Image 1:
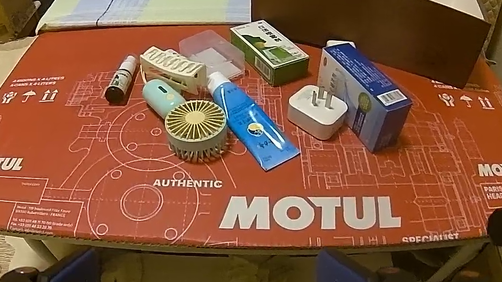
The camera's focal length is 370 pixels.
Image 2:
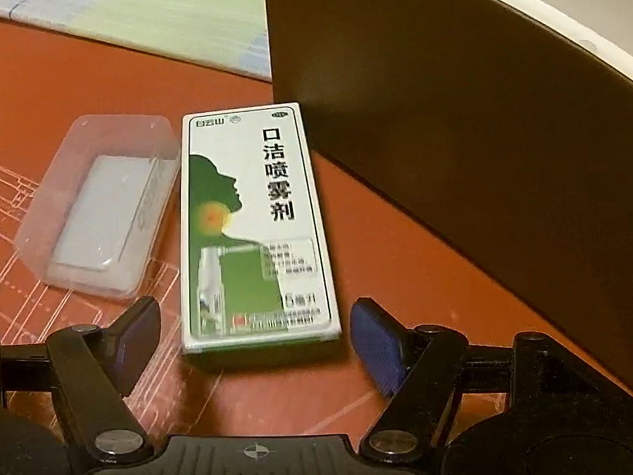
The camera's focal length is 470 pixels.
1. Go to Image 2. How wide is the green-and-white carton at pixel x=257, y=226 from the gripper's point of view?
To grasp the green-and-white carton at pixel x=257, y=226, the gripper must open about 5.4 cm.
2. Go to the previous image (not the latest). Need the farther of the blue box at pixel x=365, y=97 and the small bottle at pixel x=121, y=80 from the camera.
Comparing how far the blue box at pixel x=365, y=97 and the small bottle at pixel x=121, y=80 are from the camera, the farther is the small bottle.
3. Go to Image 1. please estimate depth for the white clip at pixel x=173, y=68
The depth of the white clip at pixel x=173, y=68 is 41.7 cm.
